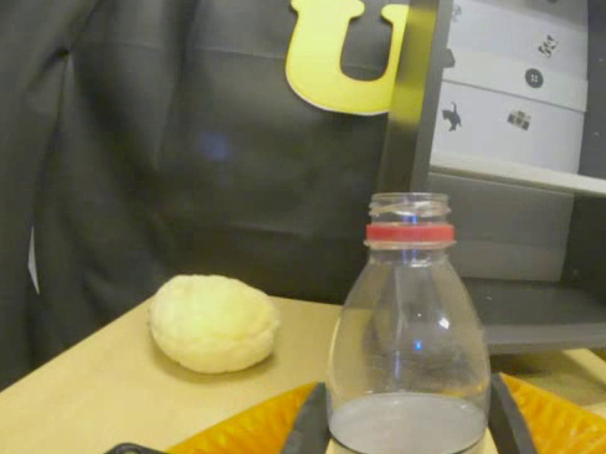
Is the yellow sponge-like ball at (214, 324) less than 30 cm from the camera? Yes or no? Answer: No.
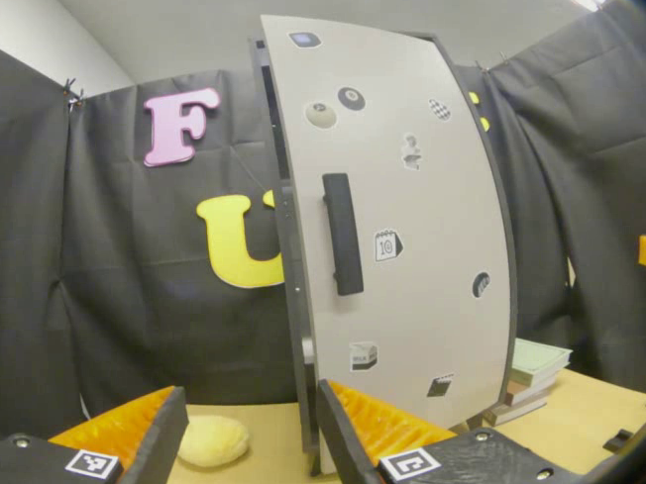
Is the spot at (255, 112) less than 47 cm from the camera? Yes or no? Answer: No.
